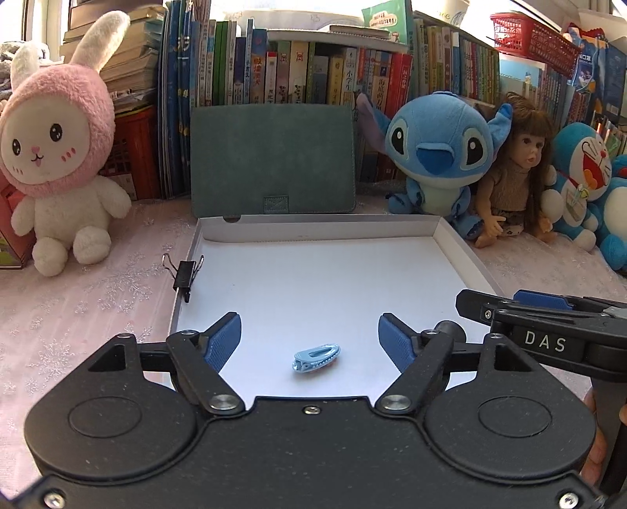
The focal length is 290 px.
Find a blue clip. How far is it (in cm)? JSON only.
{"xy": [312, 359], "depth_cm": 20.4}
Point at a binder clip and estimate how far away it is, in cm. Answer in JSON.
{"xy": [183, 276], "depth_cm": 23.2}
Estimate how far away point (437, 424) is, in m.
0.049
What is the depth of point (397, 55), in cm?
34.8
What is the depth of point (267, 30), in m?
0.310
